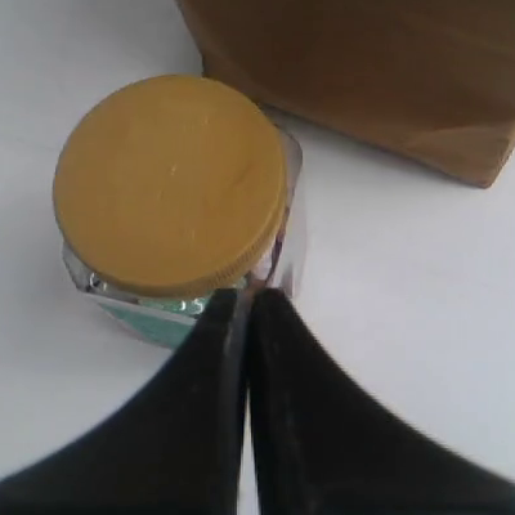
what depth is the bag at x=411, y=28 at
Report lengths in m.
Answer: 0.306 m
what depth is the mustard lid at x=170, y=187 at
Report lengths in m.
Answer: 0.252 m
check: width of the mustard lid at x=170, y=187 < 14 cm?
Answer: yes
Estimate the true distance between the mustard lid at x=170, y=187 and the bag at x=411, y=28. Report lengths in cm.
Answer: 14.4 cm
